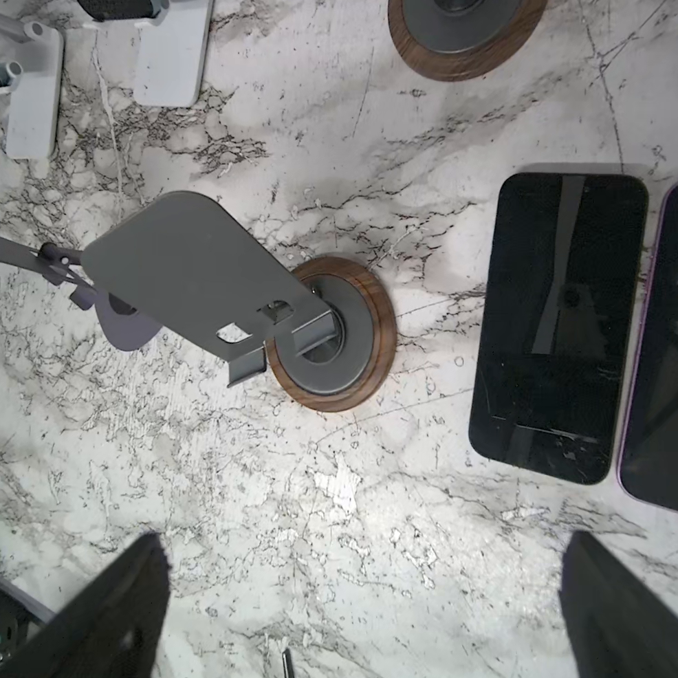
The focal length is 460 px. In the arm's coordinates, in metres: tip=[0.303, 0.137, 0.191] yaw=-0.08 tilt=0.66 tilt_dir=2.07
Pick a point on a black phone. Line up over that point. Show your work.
Black phone: at (570, 222)
Spot straight below the gripper: (488, 426)
Offset right in the image ≈ 0.044 m
Offset up in the image ≈ 0.103 m
Image right, in the arm's axes = (cos(yaw), sin(yaw)) = (cos(-0.08), sin(-0.08)) = (0.997, -0.080)
Image up, in the arm's axes = (-sin(yaw), cos(yaw)) = (0.080, 0.997)
Move = offset right × image right + offset up × image up = 0.044 × (0.997, -0.080) + 0.103 × (0.080, 0.997) = (0.052, 0.099) m
Goal = tip + move = (0.303, 0.137) + (0.052, 0.099) = (0.355, 0.236) m
Length of the move = √(0.052² + 0.099²) = 0.112 m
Lined up before moving (within 0.02 m)? 0.112 ≥ 0.02, so no
